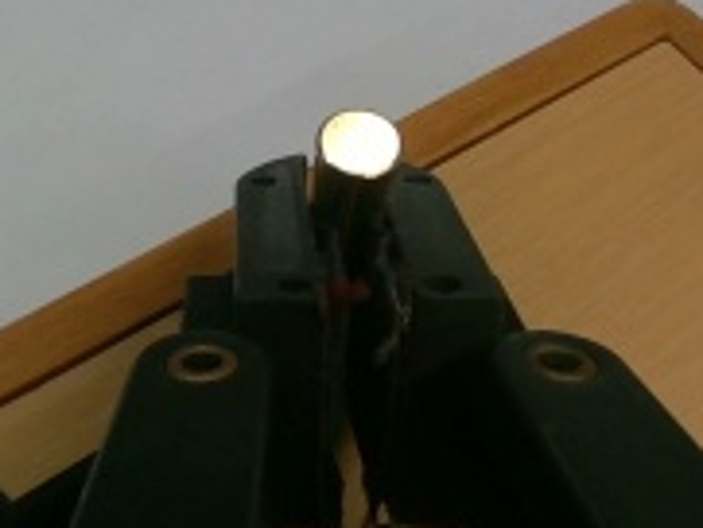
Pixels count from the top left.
### At which pixel can you see the small metal peg, and how far away, in millimeters?
[355, 165], 85 mm

### Where in the image do you see the wooden board, and how far from the camera (in millimeters)?
[673, 219], 159 mm

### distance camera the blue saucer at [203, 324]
I can't answer that: there isn't a blue saucer in the photo.

### Tell me the distance from the camera to pixel [654, 363].
142 mm

